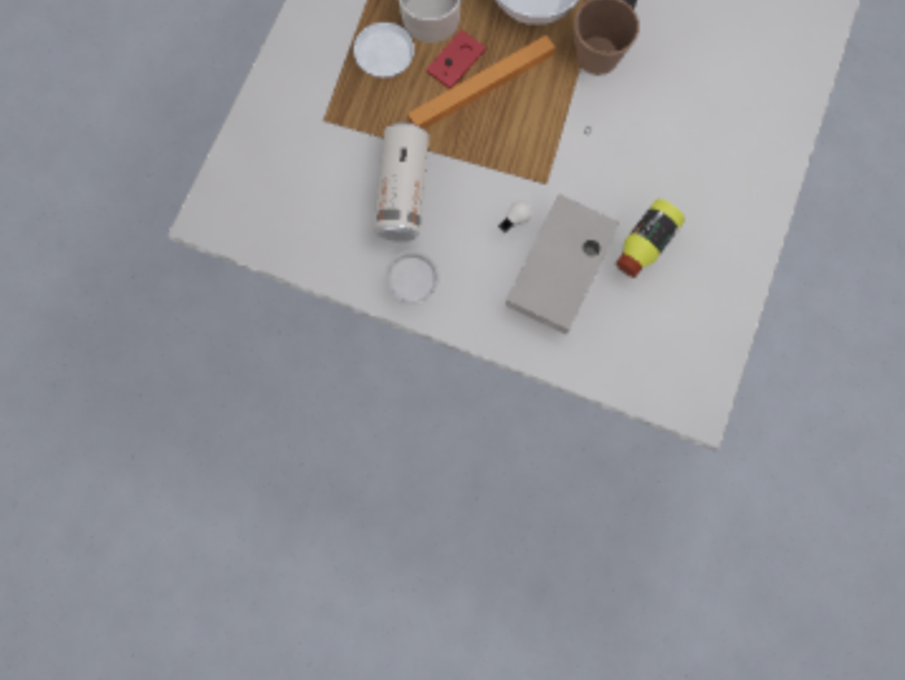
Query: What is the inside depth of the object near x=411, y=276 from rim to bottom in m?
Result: 0.01 m.
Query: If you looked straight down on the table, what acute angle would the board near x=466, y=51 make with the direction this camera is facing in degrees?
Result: 43 deg.
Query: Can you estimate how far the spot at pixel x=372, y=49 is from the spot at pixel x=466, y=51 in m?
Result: 0.12 m.
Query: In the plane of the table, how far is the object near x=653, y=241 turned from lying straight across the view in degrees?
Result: 52 deg.
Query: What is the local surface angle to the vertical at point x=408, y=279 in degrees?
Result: 89 deg.
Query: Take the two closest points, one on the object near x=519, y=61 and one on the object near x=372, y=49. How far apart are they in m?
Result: 0.05 m.
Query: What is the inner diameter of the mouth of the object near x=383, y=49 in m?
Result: 0.07 m.
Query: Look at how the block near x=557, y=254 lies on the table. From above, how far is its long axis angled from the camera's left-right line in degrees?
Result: 64 deg.
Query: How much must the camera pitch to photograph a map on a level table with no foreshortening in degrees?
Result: 9 deg.
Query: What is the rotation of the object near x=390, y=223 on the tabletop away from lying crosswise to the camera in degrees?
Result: 85 deg.
